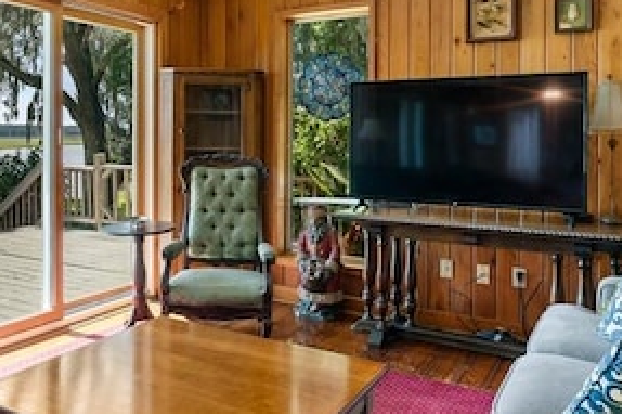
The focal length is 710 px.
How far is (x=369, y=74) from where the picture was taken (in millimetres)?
4983

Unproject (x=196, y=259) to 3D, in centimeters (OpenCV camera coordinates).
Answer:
(-75, 34, 452)

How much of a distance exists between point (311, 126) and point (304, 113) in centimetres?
11

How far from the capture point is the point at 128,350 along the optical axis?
258cm

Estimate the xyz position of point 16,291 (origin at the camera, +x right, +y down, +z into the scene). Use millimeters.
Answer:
(-1887, 539, 4314)

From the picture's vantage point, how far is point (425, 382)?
12.2 feet

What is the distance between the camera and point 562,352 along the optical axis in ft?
8.79

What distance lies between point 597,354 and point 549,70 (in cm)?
228

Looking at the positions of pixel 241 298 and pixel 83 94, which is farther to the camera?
pixel 83 94

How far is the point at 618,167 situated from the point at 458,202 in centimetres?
89

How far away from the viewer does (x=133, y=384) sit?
2236 millimetres

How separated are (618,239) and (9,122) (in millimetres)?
3338

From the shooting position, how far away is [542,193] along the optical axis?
4122 mm

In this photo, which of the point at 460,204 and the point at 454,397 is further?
the point at 460,204

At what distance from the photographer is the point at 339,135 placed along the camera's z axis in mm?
5275

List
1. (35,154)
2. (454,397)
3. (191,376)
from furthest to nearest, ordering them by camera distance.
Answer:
(35,154) > (454,397) > (191,376)

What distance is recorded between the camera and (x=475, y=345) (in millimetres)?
4290

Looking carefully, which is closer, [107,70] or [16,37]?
[16,37]

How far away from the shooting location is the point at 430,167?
4426 mm

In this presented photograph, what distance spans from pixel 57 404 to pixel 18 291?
256 cm

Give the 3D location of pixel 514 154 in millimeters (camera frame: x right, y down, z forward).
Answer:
(1097, -274, 4209)

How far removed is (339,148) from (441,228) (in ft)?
4.45

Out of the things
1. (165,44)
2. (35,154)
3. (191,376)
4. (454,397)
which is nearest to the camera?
(191,376)
